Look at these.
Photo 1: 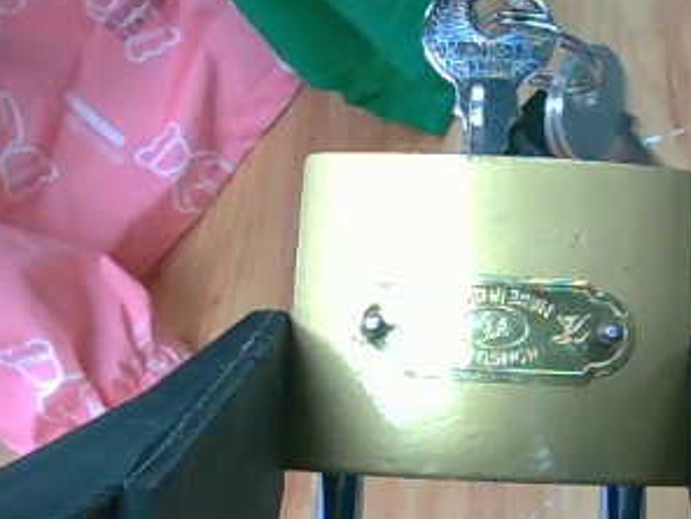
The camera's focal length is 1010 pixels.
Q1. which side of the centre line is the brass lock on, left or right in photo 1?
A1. Right.

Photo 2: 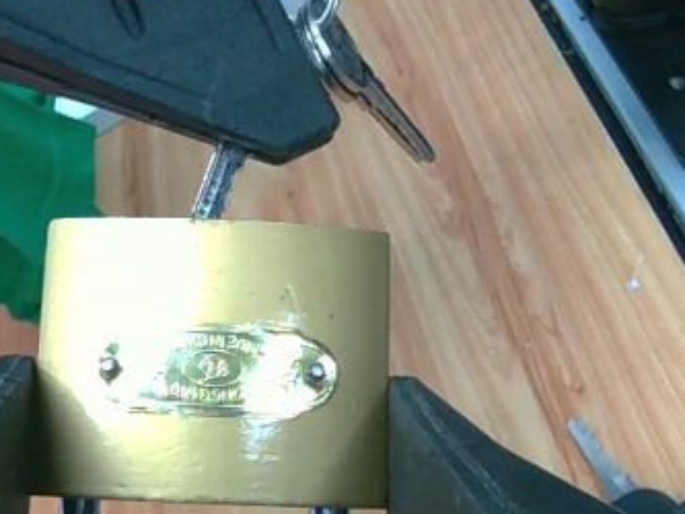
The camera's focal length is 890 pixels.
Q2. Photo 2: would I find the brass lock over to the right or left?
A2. Left.

